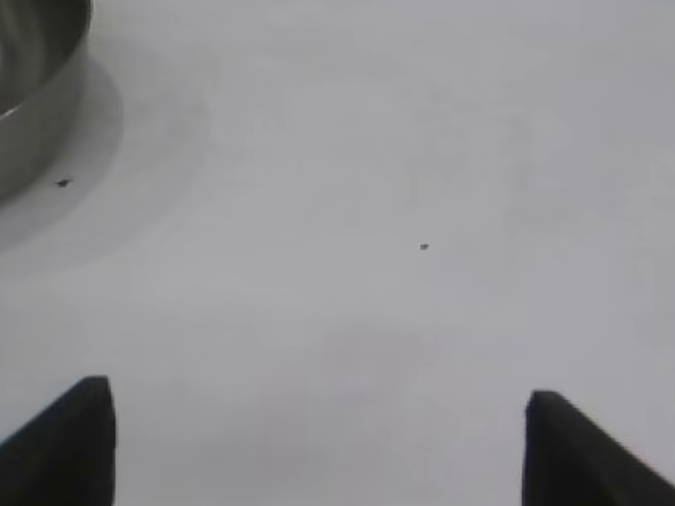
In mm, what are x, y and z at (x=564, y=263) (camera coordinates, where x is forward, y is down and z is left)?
(428, 5, -121)

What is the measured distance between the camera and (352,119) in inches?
19.69

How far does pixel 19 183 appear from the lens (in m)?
0.443

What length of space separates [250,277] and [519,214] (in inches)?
6.07

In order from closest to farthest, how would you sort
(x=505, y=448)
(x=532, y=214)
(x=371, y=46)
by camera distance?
(x=505, y=448) < (x=532, y=214) < (x=371, y=46)

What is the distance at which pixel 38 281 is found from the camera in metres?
0.418

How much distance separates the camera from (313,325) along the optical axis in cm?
40.1

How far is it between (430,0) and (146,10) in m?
0.206

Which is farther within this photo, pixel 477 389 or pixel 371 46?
pixel 371 46

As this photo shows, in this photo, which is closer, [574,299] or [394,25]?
[574,299]

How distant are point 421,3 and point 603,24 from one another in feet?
0.423

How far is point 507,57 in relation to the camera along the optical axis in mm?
541

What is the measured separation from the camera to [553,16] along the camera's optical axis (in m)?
0.572

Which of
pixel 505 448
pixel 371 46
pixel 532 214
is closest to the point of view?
pixel 505 448

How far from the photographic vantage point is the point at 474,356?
0.390 metres

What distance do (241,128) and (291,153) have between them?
0.039 metres

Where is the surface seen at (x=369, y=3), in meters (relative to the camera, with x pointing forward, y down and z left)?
(0.581, -0.182, -0.023)

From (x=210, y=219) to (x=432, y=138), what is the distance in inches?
5.74

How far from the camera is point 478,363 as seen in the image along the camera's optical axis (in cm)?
38.9

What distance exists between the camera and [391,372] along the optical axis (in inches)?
15.13

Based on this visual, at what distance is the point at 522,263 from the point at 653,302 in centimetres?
6.7

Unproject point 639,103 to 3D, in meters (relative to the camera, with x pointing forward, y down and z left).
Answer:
(0.511, -0.095, -0.191)

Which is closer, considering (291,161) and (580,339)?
(580,339)
